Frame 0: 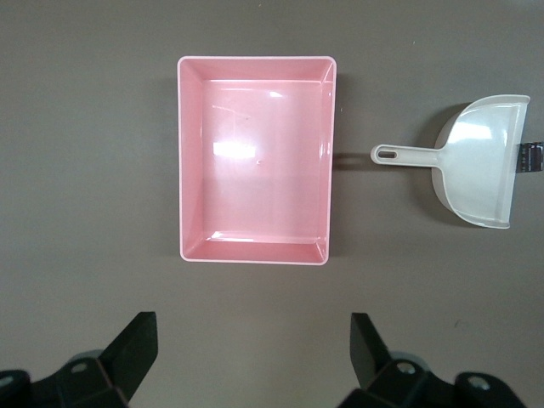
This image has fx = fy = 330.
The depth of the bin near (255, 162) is 614 mm.
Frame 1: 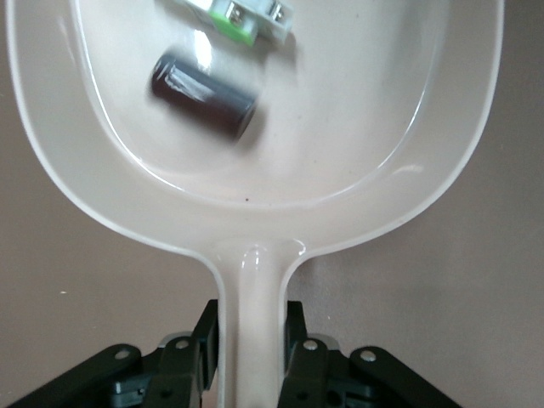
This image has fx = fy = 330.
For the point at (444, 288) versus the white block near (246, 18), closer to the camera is the white block near (246, 18).
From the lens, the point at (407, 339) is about 241 mm away.
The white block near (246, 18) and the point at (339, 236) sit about 120 mm from each other.
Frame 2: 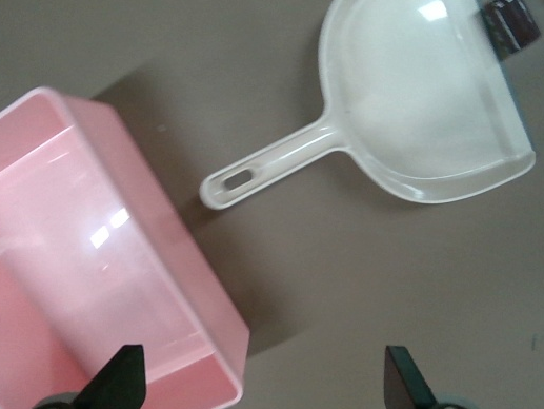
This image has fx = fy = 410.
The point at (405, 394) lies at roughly 118 mm from the camera.
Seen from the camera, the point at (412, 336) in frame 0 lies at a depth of 641 mm.
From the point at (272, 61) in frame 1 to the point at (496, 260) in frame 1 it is 193 mm.
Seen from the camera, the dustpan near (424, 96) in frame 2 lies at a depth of 389 mm.
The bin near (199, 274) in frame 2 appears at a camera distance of 419 mm.
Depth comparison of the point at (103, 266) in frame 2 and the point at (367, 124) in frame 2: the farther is the point at (103, 266) in frame 2.
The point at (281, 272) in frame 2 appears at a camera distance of 448 mm.
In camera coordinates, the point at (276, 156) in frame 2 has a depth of 350 mm.
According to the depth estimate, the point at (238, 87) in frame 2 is 413 mm from the camera.
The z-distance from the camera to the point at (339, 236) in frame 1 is 156 mm.
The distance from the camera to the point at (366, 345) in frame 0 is 122 mm.
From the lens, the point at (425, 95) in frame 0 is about 589 mm away.
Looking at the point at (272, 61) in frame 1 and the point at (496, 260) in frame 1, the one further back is the point at (496, 260) in frame 1.
